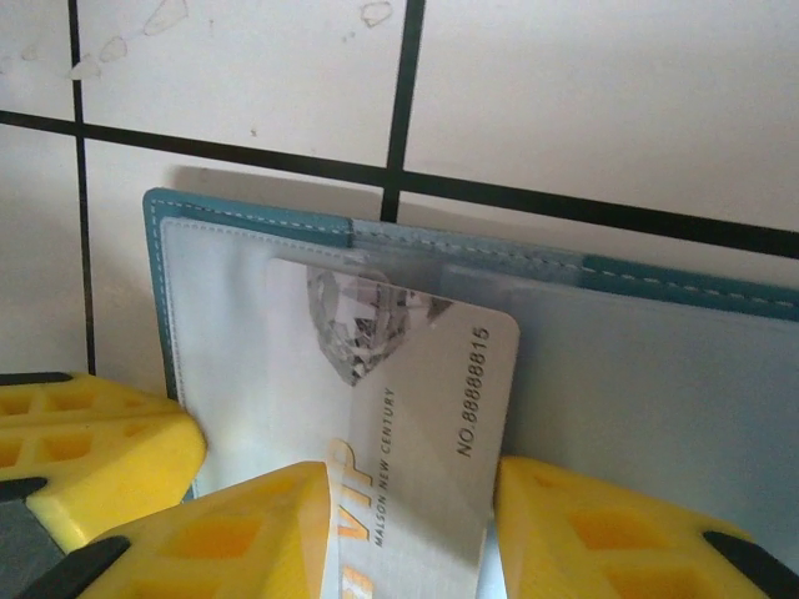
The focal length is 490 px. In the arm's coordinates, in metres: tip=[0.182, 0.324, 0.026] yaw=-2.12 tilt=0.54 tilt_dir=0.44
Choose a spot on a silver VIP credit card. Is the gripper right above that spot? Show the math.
Silver VIP credit card: pixel (412, 413)
Going straight down, the gripper lands at: (417, 477)
Error right in the picture: about 0.000 m
Error up in the picture: about 0.014 m
Picture right, in the arm's axes = (cos(yaw), sin(yaw)) = (cos(-2.12), sin(-2.12)) = (-0.522, -0.853)
Picture up, in the arm's axes = (-sin(yaw), cos(yaw)) = (0.853, -0.522)
Move = error right * picture right + error up * picture up = 0.000 * (-0.522, -0.853) + 0.014 * (0.853, -0.522) = (0.012, -0.007) m
New position = tip + move = (0.182, 0.324) + (0.012, -0.007) = (0.194, 0.317) m
Distance to move = sqrt(0.012^2 + (-0.007)^2) = 0.014 m
Lined up (within 0.02 m)? 0.014 < 0.02, so yes
